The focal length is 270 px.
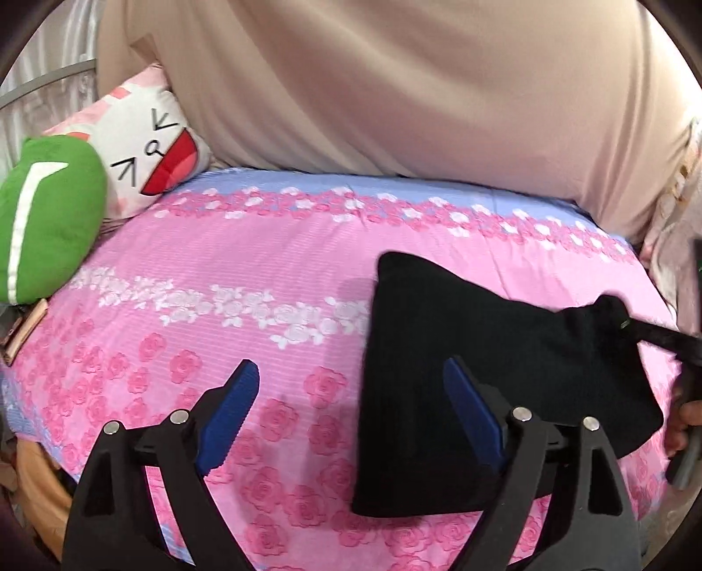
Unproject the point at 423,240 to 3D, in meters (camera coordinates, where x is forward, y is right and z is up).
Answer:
(0.389, 0.112, 0.067)

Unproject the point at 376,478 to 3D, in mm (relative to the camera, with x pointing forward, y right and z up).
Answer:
(143, 18, -125)

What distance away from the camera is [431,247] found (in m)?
0.379

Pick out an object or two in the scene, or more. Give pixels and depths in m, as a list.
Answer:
- black knit pants (492, 352): 0.197 m
- pink floral bed (263, 255): 0.356 m

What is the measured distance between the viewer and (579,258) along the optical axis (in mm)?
387

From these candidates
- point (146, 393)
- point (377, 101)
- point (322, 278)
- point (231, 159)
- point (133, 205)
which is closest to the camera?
point (146, 393)

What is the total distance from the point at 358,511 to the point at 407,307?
6.77 inches

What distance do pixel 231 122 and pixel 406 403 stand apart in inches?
25.10

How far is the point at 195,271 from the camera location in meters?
0.327

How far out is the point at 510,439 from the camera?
0.203 feet

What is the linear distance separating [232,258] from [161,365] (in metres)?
0.180

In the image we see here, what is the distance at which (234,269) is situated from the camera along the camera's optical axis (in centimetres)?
33.1

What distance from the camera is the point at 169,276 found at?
0.317 metres

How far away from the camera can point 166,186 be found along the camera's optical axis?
51.4 cm

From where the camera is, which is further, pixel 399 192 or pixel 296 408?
pixel 399 192

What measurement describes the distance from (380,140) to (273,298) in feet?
1.248

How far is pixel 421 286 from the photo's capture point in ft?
0.811

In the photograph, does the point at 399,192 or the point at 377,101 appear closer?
the point at 377,101
